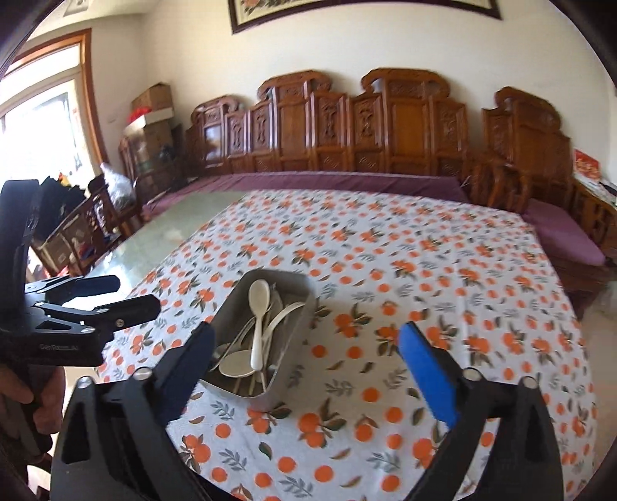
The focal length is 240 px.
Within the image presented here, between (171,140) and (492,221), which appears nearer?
(492,221)

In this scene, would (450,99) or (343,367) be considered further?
(450,99)

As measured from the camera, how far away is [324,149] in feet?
4.373

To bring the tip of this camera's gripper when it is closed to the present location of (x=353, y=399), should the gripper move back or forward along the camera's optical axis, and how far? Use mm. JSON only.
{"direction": "forward", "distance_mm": 121}

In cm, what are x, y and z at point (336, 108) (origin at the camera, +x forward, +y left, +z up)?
(120.4, -17.7, 90.6)

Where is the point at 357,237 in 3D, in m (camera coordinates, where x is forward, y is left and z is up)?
(0.533, -0.115, 0.050)

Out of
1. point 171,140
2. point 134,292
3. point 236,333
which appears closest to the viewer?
point 236,333

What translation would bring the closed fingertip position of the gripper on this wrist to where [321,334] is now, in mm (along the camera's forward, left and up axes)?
(209, -19, -73)

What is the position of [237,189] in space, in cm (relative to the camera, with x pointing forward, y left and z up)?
(129.3, 40.4, 40.7)

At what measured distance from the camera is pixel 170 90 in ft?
4.970

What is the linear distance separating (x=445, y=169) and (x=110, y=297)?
1558 mm

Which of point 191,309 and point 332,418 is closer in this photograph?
point 332,418

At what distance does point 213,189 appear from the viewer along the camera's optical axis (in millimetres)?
1401

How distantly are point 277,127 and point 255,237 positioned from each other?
114.3 centimetres

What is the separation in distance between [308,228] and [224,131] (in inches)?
57.91

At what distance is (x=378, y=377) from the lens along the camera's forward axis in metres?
0.268

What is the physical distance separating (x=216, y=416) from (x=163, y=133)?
85.90 inches

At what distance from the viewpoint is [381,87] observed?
1.041 m

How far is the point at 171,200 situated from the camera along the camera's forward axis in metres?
1.377

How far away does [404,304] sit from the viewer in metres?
0.360

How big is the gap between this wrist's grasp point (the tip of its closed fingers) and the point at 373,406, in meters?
0.193

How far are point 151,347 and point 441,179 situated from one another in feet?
4.587

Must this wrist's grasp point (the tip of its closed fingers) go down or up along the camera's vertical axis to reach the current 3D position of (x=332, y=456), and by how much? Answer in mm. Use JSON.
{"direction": "down", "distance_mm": 180}

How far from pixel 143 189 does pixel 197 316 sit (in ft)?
5.389

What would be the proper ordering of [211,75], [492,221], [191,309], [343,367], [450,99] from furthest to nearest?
[211,75]
[450,99]
[492,221]
[191,309]
[343,367]

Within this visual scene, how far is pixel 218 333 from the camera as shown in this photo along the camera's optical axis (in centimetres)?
32.3

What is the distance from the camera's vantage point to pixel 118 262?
23.83 inches
